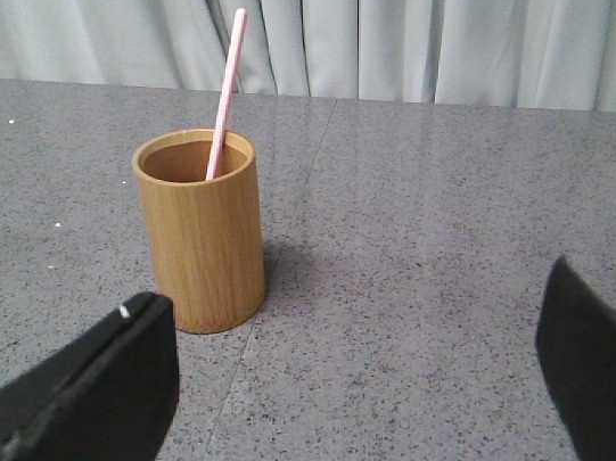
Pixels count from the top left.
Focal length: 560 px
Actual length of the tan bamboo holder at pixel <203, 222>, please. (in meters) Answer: approximately 0.150 m
